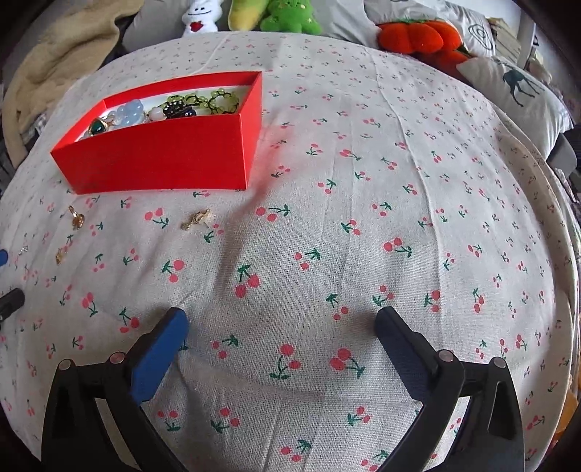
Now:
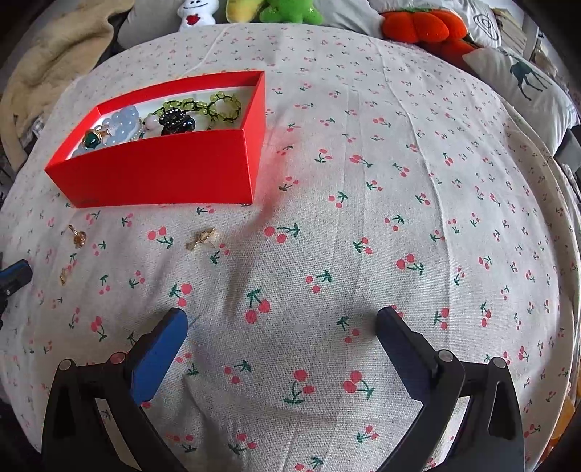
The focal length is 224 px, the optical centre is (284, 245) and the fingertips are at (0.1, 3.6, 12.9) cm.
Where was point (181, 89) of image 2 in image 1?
[184, 86]
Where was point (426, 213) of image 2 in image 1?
[414, 202]
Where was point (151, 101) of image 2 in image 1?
[155, 97]
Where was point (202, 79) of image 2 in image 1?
[204, 78]
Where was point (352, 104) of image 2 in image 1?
[344, 106]
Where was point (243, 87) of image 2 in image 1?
[242, 86]
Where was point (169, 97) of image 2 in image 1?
[172, 93]
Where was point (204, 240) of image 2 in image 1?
[198, 220]
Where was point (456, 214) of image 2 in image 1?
[444, 204]
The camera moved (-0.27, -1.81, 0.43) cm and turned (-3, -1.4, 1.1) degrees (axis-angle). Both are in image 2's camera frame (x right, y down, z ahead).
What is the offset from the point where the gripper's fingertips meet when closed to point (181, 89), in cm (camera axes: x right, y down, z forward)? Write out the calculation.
Same point in image 1: (184, 86)
Lens distortion: too large to triangulate
Depth by eye ≈ 14.0 cm
Right of the camera ≈ -8.7 cm
Down from the camera ≈ -13.2 cm
Offset = (right, down, depth) - fingertips = (-8.7, -13.2, 14.0) - (0.1, 3.6, 12.9) = (-8.8, -16.8, 1.1) cm
Between the fingers? no
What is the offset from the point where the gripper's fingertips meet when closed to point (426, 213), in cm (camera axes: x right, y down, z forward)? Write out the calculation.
Same point in image 1: (414, 202)
Lens distortion: large, but it mostly cancels out here
Without the rotation = (414, 202) rotated by (3, 1.4, -1.1) degrees = (422, 186)
Parallax in y = 186 - 213 = -27 px
Pixels from centre = 186 - 245 = -59 px
Depth = (focal length × move down - pixels from centre × move ahead) / parallax = (224 × (-1.81) - (-59) × 0.43) / (-27) = (-405.44 - (-25.37)) / (-27) = -380.07 / (-27) = 14.1 cm
Right of the camera ≈ 10.6 cm
Down from the camera ≈ -2.4 cm
Offset = (right, down, depth) - fingertips = (10.6, -2.4, 14.1) - (0.1, 3.6, 12.9) = (10.5, -6.0, 1.2) cm
Between the fingers? no
